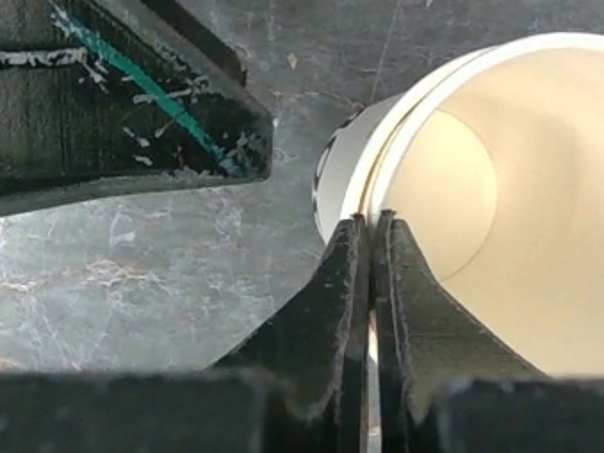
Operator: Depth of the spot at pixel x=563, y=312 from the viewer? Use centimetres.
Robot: 19.0 cm.
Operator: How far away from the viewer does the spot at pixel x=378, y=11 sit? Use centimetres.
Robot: 28.9 cm.
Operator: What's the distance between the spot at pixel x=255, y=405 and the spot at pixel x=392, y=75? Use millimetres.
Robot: 266 mm.
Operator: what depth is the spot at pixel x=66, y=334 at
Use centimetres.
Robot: 30.0 cm.
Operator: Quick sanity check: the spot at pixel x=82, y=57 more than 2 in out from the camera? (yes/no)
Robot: Yes.
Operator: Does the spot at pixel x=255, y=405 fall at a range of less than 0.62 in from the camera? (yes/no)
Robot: No.
